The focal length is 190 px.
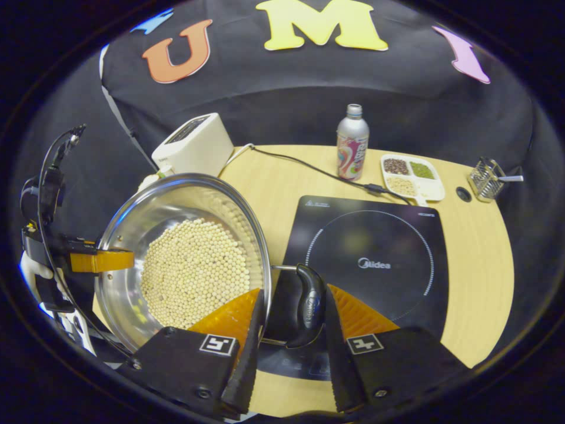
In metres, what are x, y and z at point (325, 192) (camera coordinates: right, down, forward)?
(0.099, -0.050, 0.426)

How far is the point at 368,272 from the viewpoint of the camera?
0.25 m

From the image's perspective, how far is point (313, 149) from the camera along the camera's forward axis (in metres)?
0.54

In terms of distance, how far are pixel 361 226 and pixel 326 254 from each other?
0.08 meters

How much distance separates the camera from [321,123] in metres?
0.55

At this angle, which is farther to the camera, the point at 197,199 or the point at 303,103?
the point at 303,103

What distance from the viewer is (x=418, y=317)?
17.8 centimetres

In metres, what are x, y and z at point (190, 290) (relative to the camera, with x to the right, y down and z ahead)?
(-0.110, 0.104, 0.189)

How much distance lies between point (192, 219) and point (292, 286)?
17.7cm

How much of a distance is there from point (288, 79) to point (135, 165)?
0.86 m

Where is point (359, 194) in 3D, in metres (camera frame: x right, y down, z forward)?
(0.176, -0.047, 0.406)

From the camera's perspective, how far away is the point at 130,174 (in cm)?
71.9

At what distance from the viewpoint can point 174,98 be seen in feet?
1.66

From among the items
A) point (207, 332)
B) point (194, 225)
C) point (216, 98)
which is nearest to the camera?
point (207, 332)

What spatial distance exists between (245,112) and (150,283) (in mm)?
617

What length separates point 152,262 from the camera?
0.21 m

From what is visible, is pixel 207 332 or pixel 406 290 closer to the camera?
pixel 207 332

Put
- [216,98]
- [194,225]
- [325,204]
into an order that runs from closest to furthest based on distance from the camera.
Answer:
[194,225] < [325,204] < [216,98]

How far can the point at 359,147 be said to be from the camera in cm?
34.8

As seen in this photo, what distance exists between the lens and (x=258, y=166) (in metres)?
0.53

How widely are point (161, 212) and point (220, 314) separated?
0.20 meters

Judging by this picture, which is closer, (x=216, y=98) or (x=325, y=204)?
(x=325, y=204)

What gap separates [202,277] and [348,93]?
61.3cm
